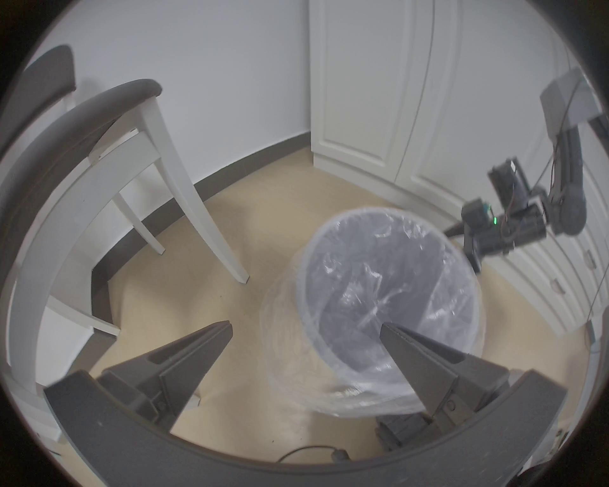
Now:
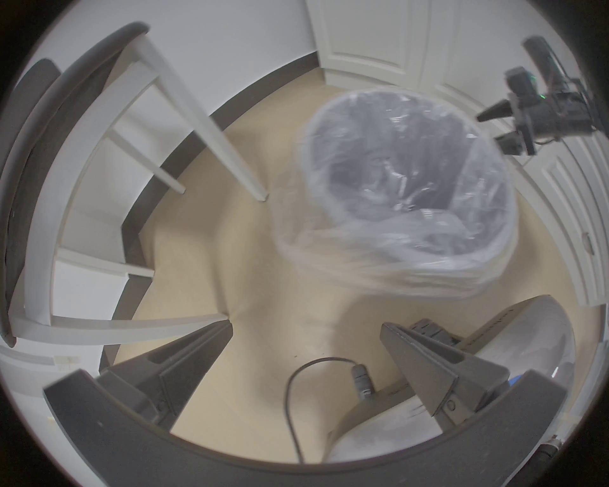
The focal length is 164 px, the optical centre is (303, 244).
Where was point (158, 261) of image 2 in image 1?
[125, 320]
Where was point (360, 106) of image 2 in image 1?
[350, 225]
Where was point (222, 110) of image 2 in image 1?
[210, 178]
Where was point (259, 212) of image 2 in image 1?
[239, 294]
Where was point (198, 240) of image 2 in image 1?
[171, 311]
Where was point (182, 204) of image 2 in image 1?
[159, 265]
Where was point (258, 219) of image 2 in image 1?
[237, 302]
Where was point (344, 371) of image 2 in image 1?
[325, 456]
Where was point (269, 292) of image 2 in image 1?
[245, 379]
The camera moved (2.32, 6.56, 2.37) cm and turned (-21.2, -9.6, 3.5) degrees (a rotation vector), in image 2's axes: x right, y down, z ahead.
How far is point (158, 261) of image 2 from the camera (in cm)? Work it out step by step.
Match in image 1: (125, 320)
Lens distortion: too large to triangulate
Depth: about 46.7 cm
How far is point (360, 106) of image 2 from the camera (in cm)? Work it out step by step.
Match in image 1: (350, 225)
Lens distortion: too large to triangulate
Depth: about 16.0 cm
